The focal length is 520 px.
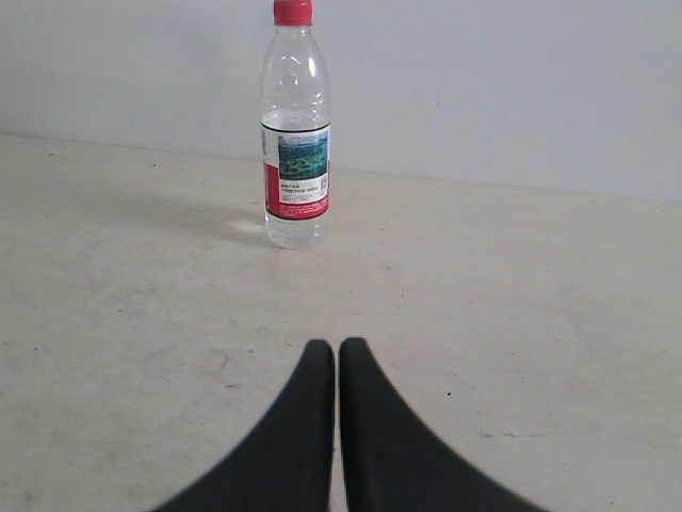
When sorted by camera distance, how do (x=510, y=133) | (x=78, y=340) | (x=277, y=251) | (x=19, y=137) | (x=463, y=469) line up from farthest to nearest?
1. (x=19, y=137)
2. (x=510, y=133)
3. (x=277, y=251)
4. (x=78, y=340)
5. (x=463, y=469)

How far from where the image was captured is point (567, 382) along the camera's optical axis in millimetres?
379

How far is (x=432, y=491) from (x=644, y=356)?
0.411 metres

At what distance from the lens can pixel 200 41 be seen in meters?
0.651

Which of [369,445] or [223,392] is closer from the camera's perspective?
[369,445]

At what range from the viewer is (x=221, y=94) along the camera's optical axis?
682 millimetres

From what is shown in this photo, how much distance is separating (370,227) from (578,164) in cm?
27.2

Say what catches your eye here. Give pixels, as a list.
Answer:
- water bottle (295,128)

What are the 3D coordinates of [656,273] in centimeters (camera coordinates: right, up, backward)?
(30.2, -3.7, -50.4)

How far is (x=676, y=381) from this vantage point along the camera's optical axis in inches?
15.08

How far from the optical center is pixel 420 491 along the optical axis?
0.208ft

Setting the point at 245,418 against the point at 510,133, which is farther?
the point at 510,133

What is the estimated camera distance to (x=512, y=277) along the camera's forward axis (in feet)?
1.619

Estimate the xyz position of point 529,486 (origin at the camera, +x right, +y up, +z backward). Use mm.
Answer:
(110, -147, -308)

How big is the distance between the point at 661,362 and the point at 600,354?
0.143 ft

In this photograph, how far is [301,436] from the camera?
7.8cm

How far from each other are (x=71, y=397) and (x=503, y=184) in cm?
52.5

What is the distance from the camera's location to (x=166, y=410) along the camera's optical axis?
0.350 m
